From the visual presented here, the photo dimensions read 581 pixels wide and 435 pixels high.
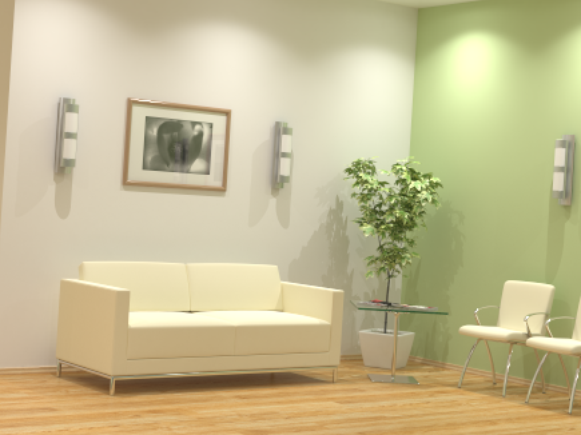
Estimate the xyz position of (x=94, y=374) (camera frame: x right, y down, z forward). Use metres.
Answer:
(-1.41, 1.12, 8.51)

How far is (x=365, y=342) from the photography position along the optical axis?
34.7 ft

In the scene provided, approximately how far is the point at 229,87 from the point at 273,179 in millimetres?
906

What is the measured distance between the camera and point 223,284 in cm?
962

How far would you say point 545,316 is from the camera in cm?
967

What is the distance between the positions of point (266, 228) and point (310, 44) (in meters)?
1.70

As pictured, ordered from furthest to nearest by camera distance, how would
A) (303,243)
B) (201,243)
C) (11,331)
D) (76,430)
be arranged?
1. (303,243)
2. (201,243)
3. (11,331)
4. (76,430)

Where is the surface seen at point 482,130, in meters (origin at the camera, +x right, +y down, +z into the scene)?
(1.72, -0.78, 10.57)

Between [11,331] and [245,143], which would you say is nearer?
[11,331]

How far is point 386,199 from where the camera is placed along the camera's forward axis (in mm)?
10456

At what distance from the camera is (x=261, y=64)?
33.5ft

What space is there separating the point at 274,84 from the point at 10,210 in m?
2.67

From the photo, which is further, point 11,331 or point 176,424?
point 11,331

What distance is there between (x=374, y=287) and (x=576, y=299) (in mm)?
2114

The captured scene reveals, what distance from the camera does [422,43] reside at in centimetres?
1123

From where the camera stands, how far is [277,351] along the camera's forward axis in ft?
30.0

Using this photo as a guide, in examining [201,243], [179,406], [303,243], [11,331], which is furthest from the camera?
[303,243]

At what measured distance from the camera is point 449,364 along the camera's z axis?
35.4ft

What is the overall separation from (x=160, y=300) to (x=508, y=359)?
9.13 ft

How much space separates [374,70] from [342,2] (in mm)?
717

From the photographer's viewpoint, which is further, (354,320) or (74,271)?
(354,320)

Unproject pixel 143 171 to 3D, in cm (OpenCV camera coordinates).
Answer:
(-119, -37, 956)

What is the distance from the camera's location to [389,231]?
10.6m
